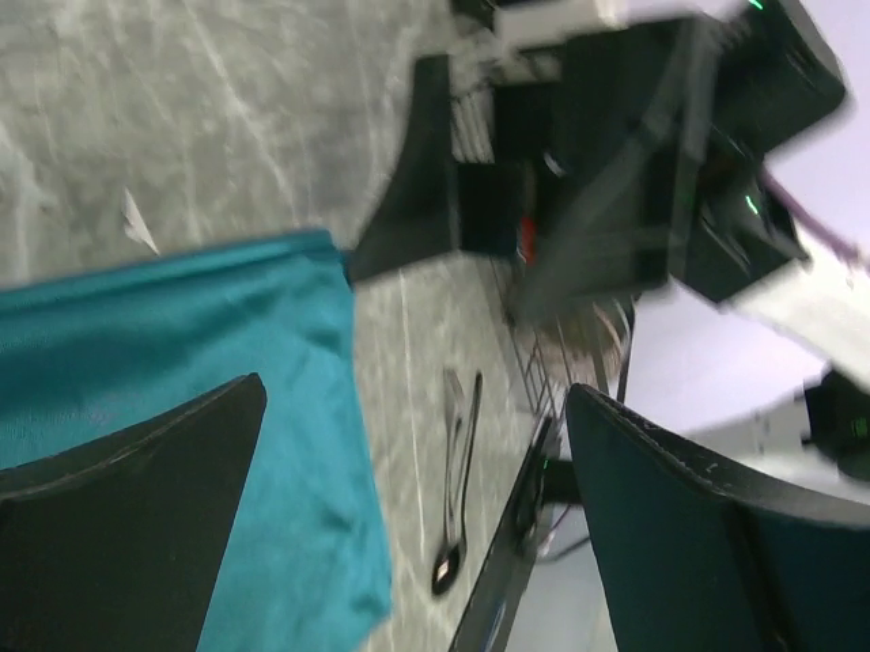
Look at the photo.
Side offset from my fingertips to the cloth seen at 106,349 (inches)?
With respect to the gripper tips, the lateral displacement of the cloth seen at 106,349 is 4.6 inches to the left.
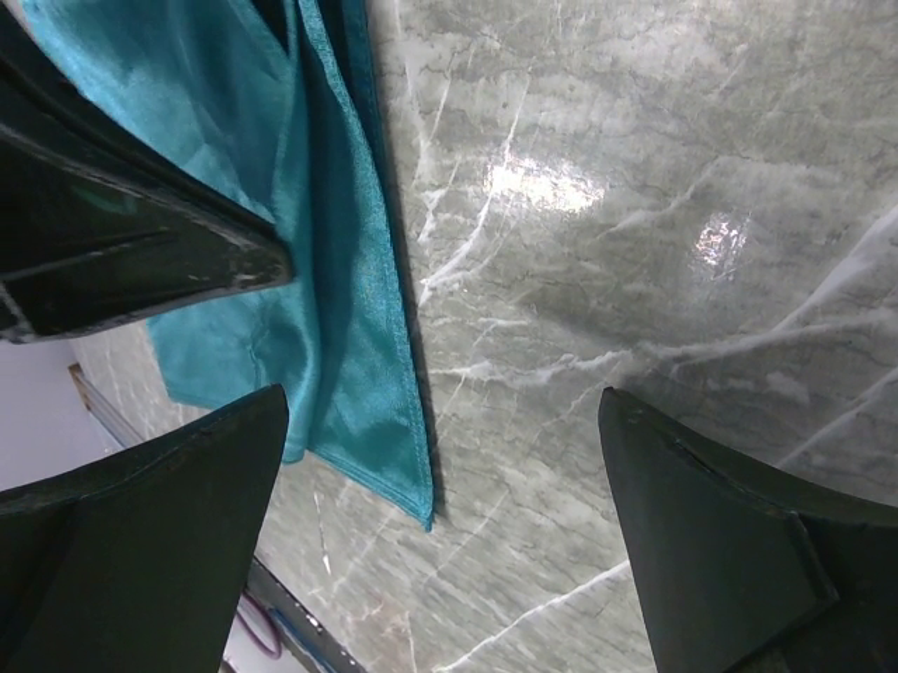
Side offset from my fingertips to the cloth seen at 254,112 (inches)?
With respect to the gripper tips, the lateral displacement of the cloth seen at 254,112 is 2.6 inches to the left.
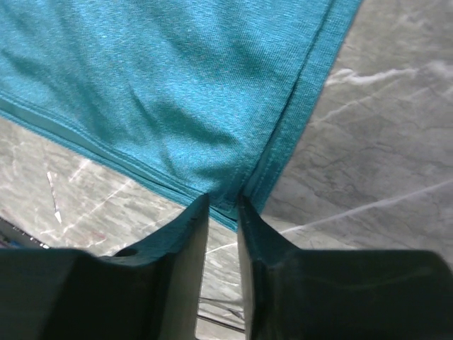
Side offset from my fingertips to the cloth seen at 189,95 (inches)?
With respect to the gripper tips, the lateral displacement of the cloth seen at 189,95 is 0.5 inches to the left.
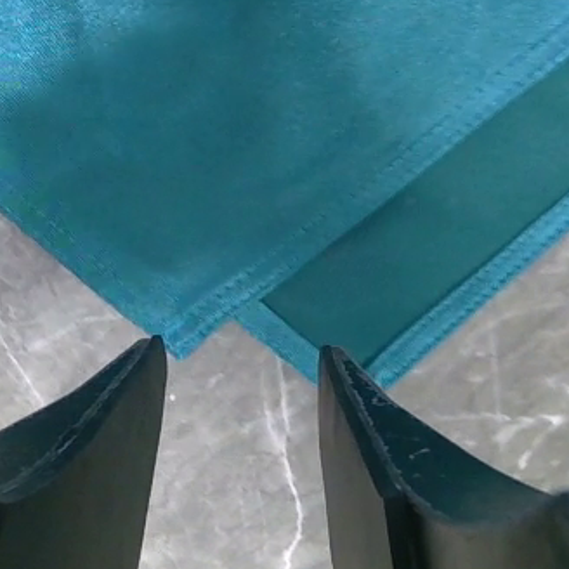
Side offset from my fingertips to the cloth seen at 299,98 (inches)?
With respect to the gripper tips, the lateral displacement of the cloth seen at 299,98 is 0.5 inches to the right.
